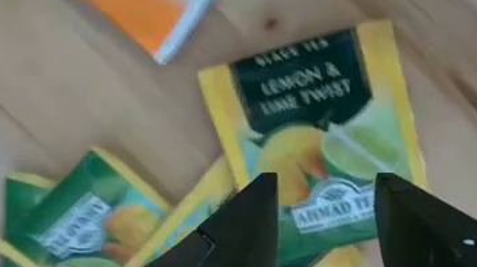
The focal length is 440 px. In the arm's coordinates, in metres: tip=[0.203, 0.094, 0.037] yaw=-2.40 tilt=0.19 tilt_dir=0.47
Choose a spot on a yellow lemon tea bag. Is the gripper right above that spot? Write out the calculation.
Yellow lemon tea bag: at (316, 153)
Spot straight below the gripper: (348, 142)
Error right in the image ≈ -0.010 m
Error up in the image ≈ -0.004 m
Image right, in the arm's axes = (cos(yaw), sin(yaw)) = (cos(-2.40), sin(-2.40)) = (-0.737, -0.675)
Image up, in the arm's axes = (-sin(yaw), cos(yaw)) = (0.675, -0.737)
Move = error right * image right + error up * image up = -0.010 * (-0.737, -0.675) + (-0.004) * (0.675, -0.737) = (0.005, 0.010) m
Target = tip + move = (0.203, 0.094) + (0.005, 0.010) = (0.208, 0.104) m
Distance to move = sqrt(0.005^2 + 0.010^2) = 0.011 m
Lined up (within 0.02 m)? 0.011 < 0.02, so yes
